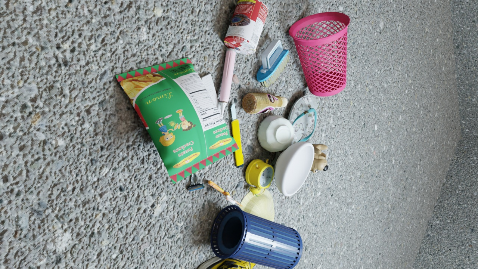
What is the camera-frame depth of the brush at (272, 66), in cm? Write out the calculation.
Opposite edges: (282, 45), (257, 80)
Physical size across the line of sight ≈ 12.7 cm
Size in the image = √((282 − 257)² + (80 − 45)²) = 43 px
Focal length ≈ 340 px
Distance = focal length × physical size / size in the image = 340 × 12.7 / 43 = 100.4 cm
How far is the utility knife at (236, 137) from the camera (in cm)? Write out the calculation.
Opposite edges: (232, 102), (240, 167)
Physical size across the line of sight ≈ 18.6 cm
Size in the image = √((240 − 232)² + (167 − 102)²) = 65 px
Distance = focal length × physical size / size in the image = 340 × 18.6 / 65 = 97.3 cm
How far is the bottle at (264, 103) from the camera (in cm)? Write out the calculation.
Opposite edges: (242, 103), (287, 103)
Physical size across the line of sight ≈ 13.5 cm
Size in the image = 287 − 242 = 45 px
Distance = focal length × physical size / size in the image = 340 × 13.5 / 45 = 102.0 cm
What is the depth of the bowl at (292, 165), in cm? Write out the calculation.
Opposite edges: (309, 142), (284, 195)
Physical size across the line of sight ≈ 17.8 cm
Size in the image = √((309 − 284)² + (195 − 142)²) = 59 px
Distance = focal length × physical size / size in the image = 340 × 17.8 / 59 = 102.6 cm
